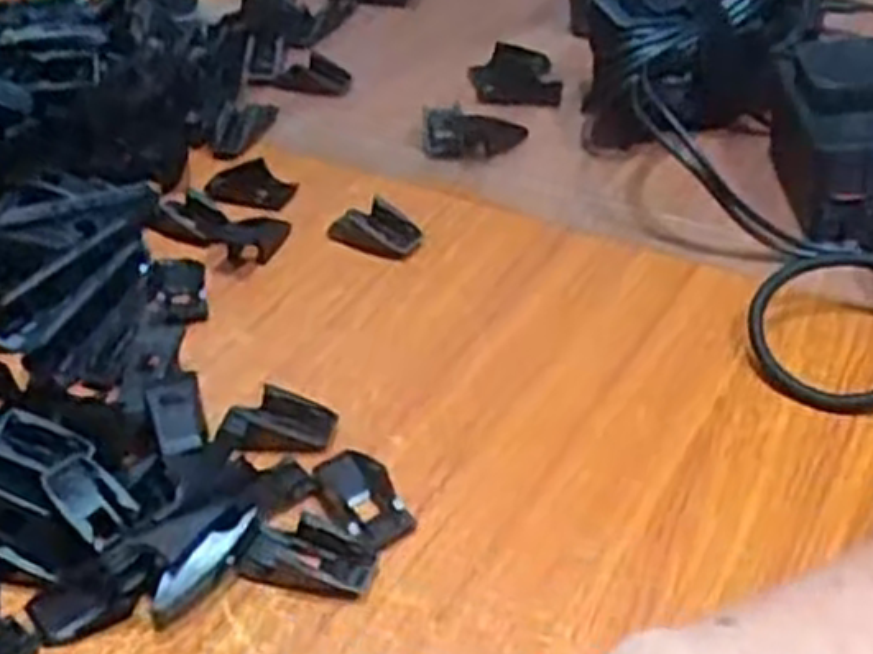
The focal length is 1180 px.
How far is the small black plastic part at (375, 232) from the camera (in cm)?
49.4
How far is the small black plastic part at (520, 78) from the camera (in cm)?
59.9
